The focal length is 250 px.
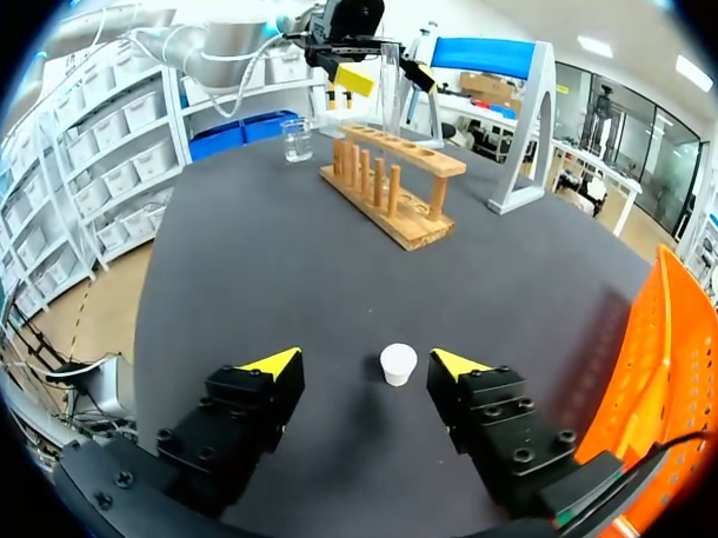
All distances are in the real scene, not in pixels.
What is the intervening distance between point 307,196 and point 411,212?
0.159 meters

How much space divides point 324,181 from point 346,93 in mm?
1876

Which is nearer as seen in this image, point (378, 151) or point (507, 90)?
point (378, 151)

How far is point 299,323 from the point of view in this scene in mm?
191

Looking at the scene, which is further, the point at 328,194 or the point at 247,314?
the point at 328,194

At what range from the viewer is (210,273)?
0.774 feet

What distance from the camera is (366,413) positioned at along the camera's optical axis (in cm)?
13.8

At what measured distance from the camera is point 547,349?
0.154 meters

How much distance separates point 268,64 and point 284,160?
149.8 centimetres

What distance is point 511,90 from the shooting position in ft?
8.492

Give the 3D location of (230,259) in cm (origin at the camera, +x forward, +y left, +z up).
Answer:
(25.1, 14.4, 1.0)

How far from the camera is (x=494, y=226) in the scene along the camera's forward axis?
282mm

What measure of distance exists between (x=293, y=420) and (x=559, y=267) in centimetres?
30.7

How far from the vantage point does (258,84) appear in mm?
1260

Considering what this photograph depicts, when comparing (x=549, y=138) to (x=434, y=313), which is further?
(x=549, y=138)

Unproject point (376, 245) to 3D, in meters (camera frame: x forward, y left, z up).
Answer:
(0.259, -0.018, 0.025)

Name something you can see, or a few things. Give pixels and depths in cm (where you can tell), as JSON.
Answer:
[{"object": "small white stopper", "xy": [397, 365], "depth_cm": 13.6}, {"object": "small glass beaker", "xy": [297, 138]}]

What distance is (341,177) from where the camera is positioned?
35.2cm
